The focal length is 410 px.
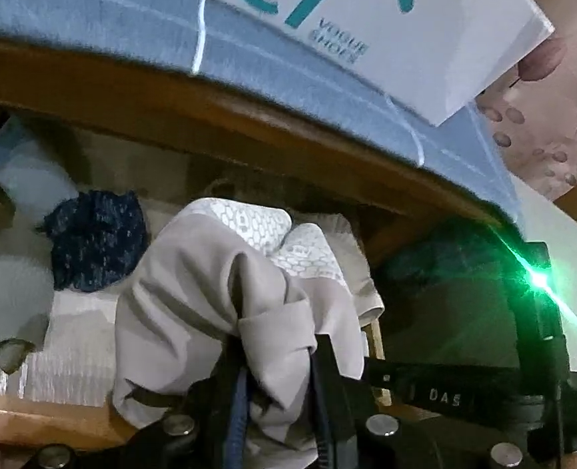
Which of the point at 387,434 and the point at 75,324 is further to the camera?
the point at 75,324

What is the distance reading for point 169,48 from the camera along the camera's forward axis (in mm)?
141

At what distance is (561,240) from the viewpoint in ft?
1.56

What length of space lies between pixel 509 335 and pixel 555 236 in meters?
0.21

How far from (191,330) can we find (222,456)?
50 millimetres

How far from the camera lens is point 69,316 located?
28.0 centimetres

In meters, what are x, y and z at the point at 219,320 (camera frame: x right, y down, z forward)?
(-0.019, 0.024, 0.110)

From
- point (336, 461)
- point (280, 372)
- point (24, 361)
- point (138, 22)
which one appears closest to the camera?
point (336, 461)

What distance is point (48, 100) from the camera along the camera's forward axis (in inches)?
7.50

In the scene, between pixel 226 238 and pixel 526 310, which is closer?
pixel 226 238

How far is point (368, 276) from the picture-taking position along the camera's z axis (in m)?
0.37

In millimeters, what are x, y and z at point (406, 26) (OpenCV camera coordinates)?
(68, -119, 206)

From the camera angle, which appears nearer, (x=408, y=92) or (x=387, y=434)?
(x=387, y=434)

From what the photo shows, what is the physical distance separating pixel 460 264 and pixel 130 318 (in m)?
0.34

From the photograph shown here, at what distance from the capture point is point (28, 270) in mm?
244

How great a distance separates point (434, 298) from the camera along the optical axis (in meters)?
0.40

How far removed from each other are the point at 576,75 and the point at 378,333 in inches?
19.13

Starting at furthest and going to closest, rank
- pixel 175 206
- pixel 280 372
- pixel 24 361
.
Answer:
pixel 175 206 > pixel 24 361 > pixel 280 372

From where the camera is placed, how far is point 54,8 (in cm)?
11.5

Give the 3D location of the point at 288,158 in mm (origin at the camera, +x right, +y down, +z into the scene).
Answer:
(0, -48, 257)

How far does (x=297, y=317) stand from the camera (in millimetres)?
106

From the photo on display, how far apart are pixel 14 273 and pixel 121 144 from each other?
17.9 cm

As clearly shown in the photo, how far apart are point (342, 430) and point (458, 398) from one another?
0.14 m
